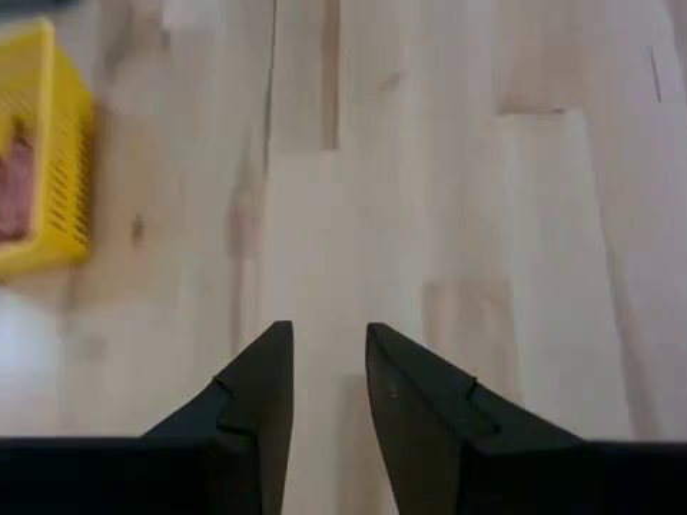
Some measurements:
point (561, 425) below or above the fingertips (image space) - below
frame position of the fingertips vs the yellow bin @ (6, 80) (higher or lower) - lower
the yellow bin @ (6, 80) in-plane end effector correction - left by 20.6 centimeters, up by 6.5 centimeters
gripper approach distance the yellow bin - 24.3 centimeters
